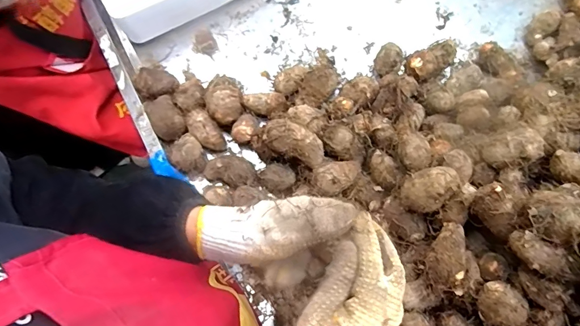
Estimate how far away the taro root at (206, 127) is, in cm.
53.0
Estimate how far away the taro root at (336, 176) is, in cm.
48.9
